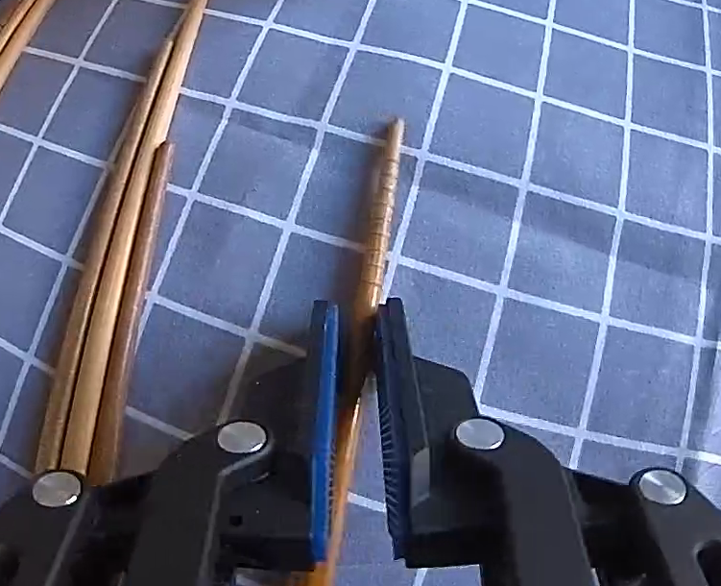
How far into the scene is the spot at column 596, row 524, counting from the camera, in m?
about 0.074 m

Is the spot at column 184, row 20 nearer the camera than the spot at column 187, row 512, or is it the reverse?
the spot at column 187, row 512

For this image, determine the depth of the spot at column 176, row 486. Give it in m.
about 0.074 m

